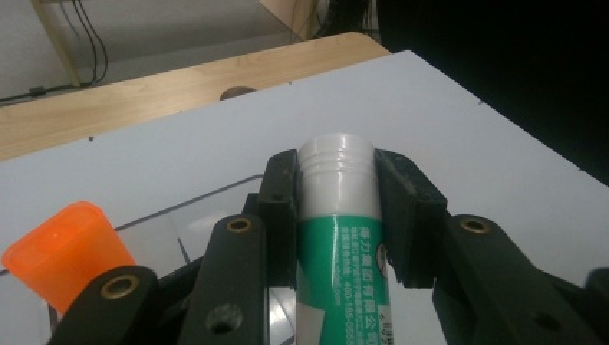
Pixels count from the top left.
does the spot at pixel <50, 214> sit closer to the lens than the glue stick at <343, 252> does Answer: no
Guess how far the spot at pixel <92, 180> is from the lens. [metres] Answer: The camera is 0.238 metres from the spot at pixel <92, 180>.
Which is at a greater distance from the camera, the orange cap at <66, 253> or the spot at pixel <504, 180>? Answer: The spot at pixel <504, 180>, I'd say.
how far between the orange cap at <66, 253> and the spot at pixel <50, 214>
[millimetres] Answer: Around 175 millimetres, point to point.
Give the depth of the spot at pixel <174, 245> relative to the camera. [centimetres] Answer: 21.4 centimetres, roughly.
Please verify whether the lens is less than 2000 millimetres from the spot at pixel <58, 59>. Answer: yes
